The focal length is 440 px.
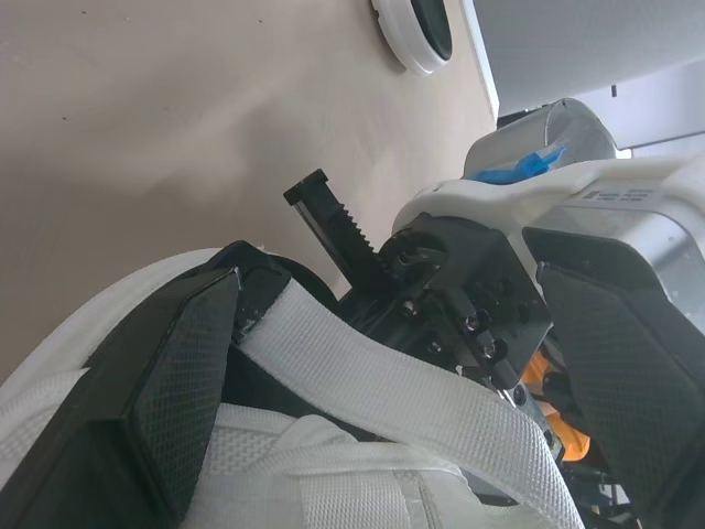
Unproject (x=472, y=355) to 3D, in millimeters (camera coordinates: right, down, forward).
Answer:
(32, 25, 120)

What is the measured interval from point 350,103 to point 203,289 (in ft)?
0.640

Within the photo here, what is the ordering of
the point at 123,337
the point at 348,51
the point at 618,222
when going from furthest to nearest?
the point at 348,51
the point at 618,222
the point at 123,337

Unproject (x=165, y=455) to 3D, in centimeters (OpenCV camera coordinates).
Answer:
(-2.8, 2.8, 6.5)

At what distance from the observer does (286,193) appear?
0.462ft

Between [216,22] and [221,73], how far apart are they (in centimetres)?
1.9

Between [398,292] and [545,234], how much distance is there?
4.6cm

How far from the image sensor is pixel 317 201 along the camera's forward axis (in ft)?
0.463

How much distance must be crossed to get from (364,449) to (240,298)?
0.044 m

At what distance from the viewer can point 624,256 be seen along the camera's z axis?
0.294 ft

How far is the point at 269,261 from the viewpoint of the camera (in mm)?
113

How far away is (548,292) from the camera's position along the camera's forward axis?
9.6 centimetres

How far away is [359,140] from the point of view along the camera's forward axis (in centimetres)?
25.1

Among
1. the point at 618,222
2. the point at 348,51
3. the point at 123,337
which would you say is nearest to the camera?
the point at 123,337

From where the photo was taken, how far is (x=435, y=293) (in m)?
0.120

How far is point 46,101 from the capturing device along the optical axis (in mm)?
106

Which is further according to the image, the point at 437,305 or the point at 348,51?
the point at 348,51

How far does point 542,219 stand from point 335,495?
82 millimetres

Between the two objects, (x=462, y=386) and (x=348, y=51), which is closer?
(x=462, y=386)

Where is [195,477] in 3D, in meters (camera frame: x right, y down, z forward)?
(-0.028, 0.037, 0.075)

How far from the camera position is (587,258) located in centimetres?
9.9

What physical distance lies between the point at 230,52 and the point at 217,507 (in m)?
0.158

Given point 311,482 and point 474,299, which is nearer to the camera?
point 311,482
